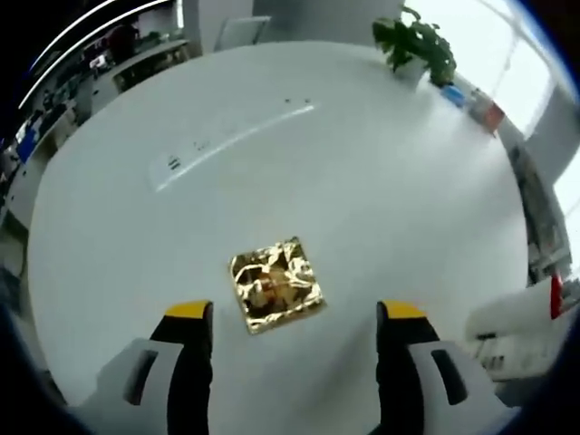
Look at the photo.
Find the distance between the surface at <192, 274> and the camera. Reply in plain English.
Judging by eye, the surface at <192, 274> is 5.6 inches from the camera.

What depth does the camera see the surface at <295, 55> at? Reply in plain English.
The camera sees the surface at <295, 55> at a depth of 18.3 inches.

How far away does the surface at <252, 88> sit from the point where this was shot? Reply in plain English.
Judging by eye, the surface at <252, 88> is 12.0 inches from the camera.

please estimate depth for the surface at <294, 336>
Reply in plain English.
Relative to the camera, the surface at <294, 336> sits at a depth of 5.0 inches.

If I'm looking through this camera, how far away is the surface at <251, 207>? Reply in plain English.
The surface at <251, 207> appears at a camera distance of 7.1 inches.

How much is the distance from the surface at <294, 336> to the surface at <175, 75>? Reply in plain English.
The vector from the surface at <294, 336> to the surface at <175, 75> has a length of 26.0 inches.

